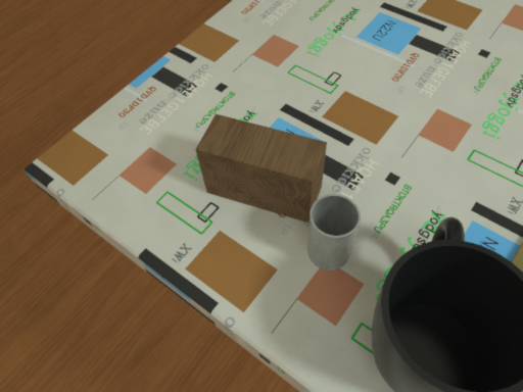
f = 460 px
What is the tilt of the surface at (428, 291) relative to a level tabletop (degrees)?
81
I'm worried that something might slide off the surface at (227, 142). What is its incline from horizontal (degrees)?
0
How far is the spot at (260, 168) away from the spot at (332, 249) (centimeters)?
6.8
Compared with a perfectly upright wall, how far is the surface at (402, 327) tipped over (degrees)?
90
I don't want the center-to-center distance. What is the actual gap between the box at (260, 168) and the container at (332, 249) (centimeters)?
1.0
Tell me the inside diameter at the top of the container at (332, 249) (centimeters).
2.8
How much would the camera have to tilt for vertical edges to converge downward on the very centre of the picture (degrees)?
33
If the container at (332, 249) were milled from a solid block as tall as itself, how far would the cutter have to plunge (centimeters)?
4.6
